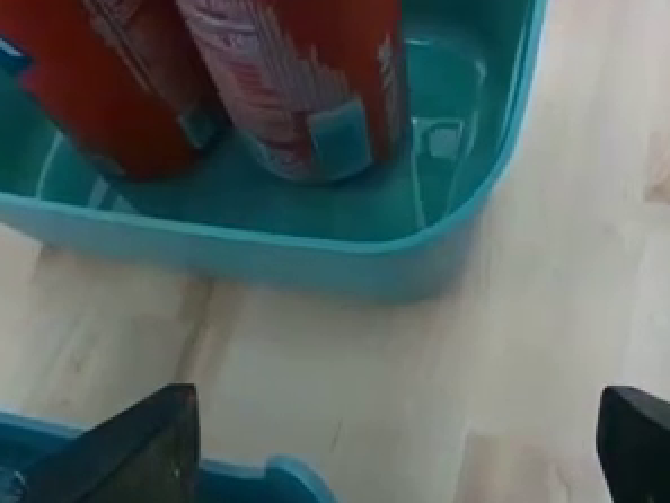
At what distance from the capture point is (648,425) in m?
0.090

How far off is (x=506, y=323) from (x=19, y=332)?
179 mm

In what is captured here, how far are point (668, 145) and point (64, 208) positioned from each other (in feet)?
0.675

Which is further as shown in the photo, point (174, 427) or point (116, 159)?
point (116, 159)

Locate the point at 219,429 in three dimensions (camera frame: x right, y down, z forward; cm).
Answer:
(-3.9, 6.1, 24.6)

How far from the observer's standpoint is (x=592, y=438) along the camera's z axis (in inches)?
8.91

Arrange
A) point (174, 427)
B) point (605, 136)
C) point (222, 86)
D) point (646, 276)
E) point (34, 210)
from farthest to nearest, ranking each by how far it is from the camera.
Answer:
point (605, 136) > point (646, 276) > point (222, 86) > point (34, 210) > point (174, 427)

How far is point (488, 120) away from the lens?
27.3 centimetres

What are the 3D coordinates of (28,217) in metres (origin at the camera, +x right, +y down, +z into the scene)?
(-0.094, -0.010, 0.223)

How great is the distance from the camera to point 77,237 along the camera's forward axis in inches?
9.41

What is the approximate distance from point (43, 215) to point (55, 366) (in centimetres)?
7.9

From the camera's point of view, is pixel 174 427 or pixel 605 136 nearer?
pixel 174 427

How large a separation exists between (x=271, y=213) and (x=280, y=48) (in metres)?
0.088

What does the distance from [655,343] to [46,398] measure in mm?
211

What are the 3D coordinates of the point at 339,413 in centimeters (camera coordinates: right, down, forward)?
(0.1, 5.4, 24.2)

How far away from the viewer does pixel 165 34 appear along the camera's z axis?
0.233m

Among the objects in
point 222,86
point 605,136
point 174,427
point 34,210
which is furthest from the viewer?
point 605,136

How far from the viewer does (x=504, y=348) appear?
24.2 cm

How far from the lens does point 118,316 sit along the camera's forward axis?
269 millimetres

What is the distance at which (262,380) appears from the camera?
0.251 meters

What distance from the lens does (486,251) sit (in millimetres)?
258

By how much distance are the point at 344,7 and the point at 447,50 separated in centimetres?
10.9

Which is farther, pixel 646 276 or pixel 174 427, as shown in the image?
pixel 646 276
